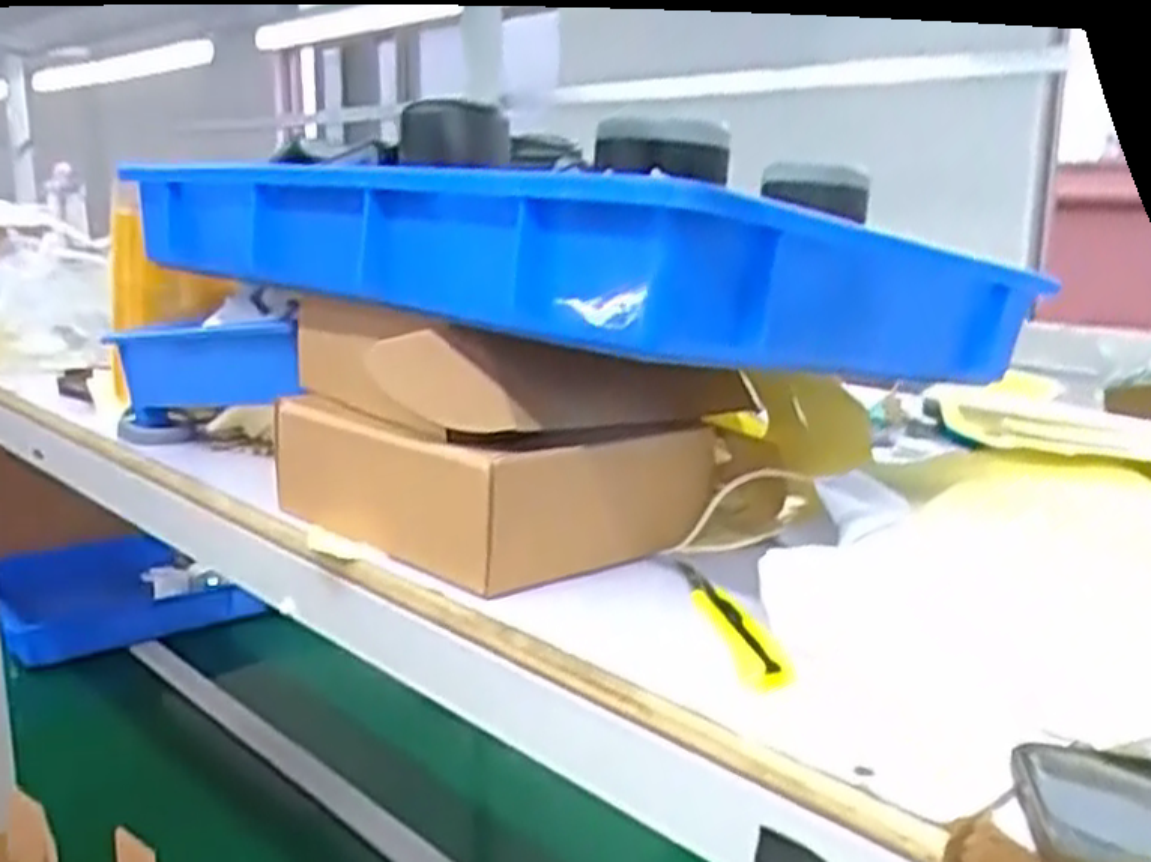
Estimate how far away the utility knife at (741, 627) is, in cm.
49.5
